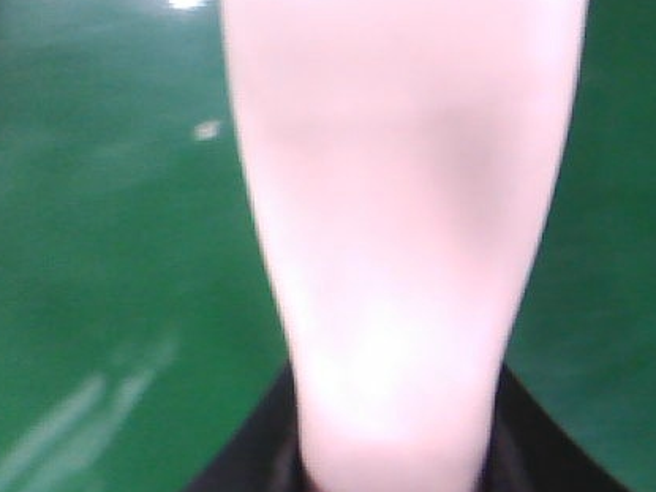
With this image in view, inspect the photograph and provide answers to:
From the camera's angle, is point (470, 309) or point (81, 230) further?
point (81, 230)

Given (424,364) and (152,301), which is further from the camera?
(152,301)

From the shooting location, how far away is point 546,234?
0.185 metres

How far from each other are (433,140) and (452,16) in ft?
0.044

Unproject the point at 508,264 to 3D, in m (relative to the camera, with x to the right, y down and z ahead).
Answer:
(0.022, 0.002, 0.094)

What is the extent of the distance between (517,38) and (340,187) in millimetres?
26

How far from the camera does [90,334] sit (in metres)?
0.203

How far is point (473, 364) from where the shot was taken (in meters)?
0.093

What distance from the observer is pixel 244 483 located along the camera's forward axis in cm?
8.5

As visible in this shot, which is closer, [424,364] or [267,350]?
[424,364]

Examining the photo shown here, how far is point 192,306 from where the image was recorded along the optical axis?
0.199 meters

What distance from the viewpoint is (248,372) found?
0.204 meters

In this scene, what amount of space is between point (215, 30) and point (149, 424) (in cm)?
10.4

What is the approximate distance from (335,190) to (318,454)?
32 millimetres

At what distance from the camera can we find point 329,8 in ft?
0.274

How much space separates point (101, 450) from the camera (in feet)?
0.705

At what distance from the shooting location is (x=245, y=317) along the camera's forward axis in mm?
199

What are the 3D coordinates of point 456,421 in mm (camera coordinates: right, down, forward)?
(15, 21, 94)

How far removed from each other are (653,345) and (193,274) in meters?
0.117

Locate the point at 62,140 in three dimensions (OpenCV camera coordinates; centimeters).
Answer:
(-6.1, -2.5, 18.7)
